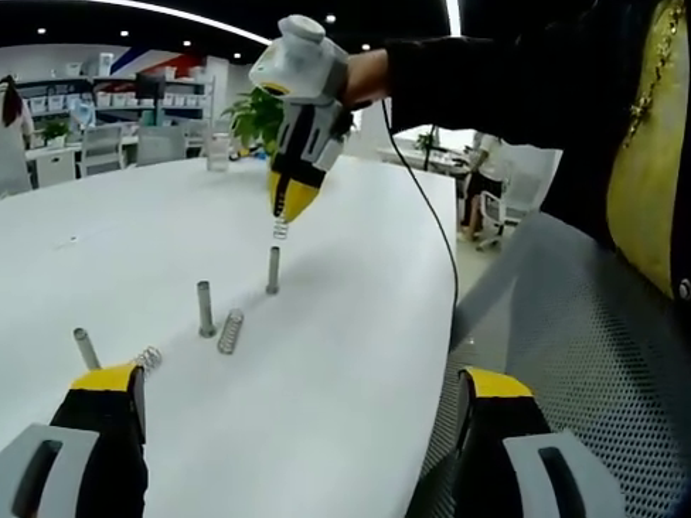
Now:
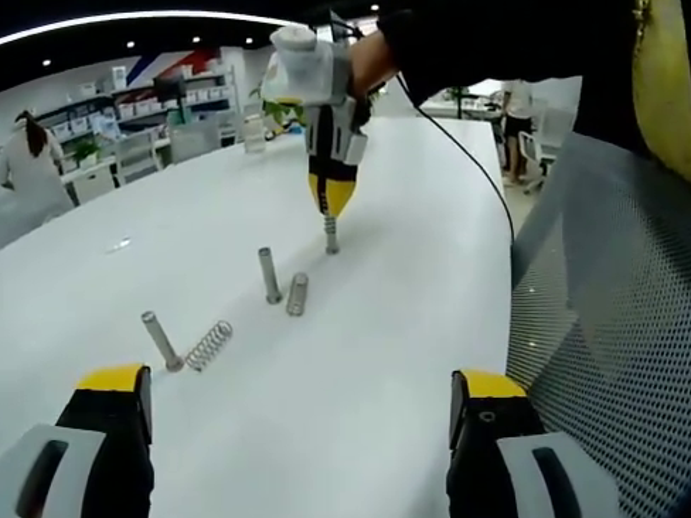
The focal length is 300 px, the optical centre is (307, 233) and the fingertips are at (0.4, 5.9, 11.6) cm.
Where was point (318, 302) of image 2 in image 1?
[250, 342]
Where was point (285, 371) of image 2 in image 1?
[209, 408]
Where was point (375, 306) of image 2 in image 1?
[307, 355]
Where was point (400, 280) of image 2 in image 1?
[335, 331]
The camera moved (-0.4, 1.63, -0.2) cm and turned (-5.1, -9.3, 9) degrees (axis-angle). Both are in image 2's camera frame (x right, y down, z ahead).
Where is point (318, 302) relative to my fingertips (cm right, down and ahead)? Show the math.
In image 1: (250, 342)
Lens distortion: too large to triangulate
Depth: about 28.7 cm
Right of the camera = (x - centre x) * depth / focal length = (318 - 307) * 28.7 / 300 = 1.1 cm
Down from the camera = (y - centre y) * depth / focal length = (302 - 233) * 28.7 / 300 = 6.6 cm
Offset = (right, down, depth) - fingertips = (1.1, 6.6, 28.7) - (0.4, 5.9, 11.6) = (0.7, 0.7, 17.1) cm
Between the fingers? no
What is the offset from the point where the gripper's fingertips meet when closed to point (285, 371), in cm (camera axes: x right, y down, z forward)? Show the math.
In image 1: (209, 408)
Lens distortion: too large to triangulate
Depth: about 21.4 cm
Right of the camera: about -1.7 cm
Down from the camera: about 10.6 cm
Offset = (right, down, depth) - fingertips = (-1.7, 10.6, 21.4) - (0.4, 5.9, 11.6) = (-2.1, 4.7, 9.8) cm
Between the fingers? no
